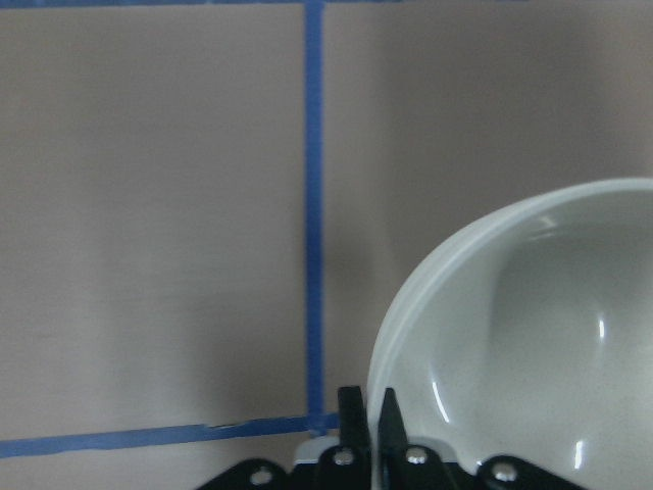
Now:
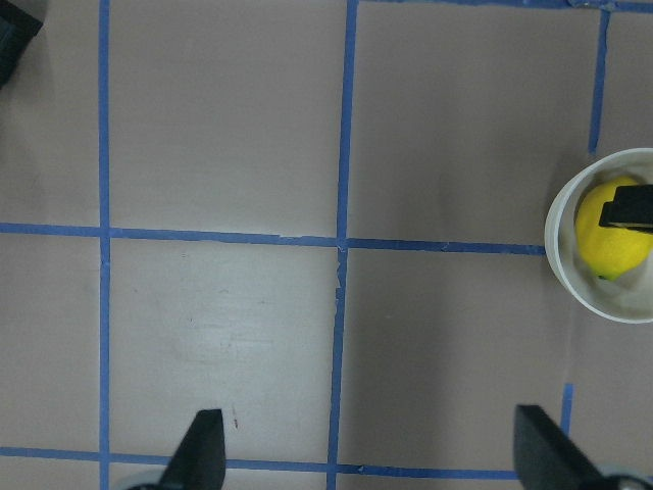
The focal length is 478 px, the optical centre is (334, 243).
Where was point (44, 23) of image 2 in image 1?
out of view
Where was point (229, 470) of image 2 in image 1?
out of view
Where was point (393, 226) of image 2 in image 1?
hidden
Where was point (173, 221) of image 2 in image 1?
[84, 425]
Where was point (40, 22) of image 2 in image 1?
out of view
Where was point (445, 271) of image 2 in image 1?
hidden
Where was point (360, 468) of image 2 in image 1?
out of view
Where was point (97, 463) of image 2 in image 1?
out of view
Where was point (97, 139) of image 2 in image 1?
out of view
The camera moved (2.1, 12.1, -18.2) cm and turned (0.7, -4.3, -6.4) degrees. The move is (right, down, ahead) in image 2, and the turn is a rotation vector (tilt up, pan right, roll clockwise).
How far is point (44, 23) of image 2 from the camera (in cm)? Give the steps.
Same point in image 1: out of view, so can't triangulate
Depth ≈ 45.2 cm
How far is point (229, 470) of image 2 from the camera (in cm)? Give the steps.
Same point in image 1: out of view, so can't triangulate
Depth ≈ 51.7 cm
